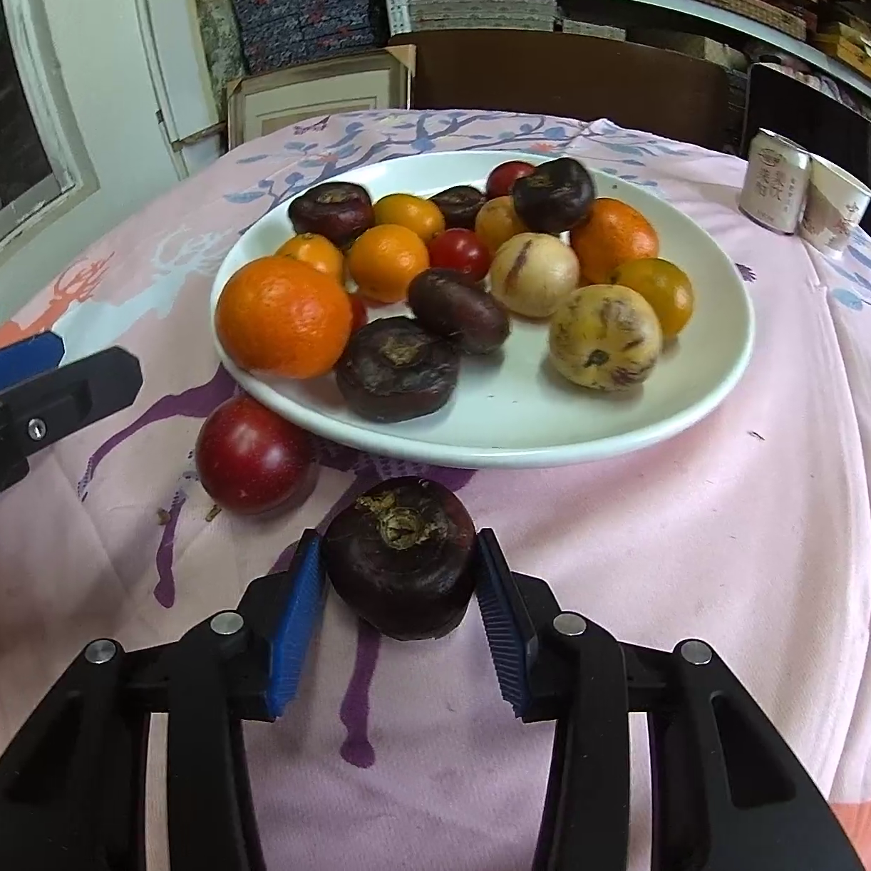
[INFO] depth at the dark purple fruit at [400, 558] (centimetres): 11
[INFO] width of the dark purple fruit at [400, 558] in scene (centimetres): 4
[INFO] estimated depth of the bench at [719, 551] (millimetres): 116
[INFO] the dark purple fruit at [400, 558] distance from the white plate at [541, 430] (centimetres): 7
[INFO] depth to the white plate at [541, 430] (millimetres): 147
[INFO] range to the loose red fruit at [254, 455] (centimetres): 13
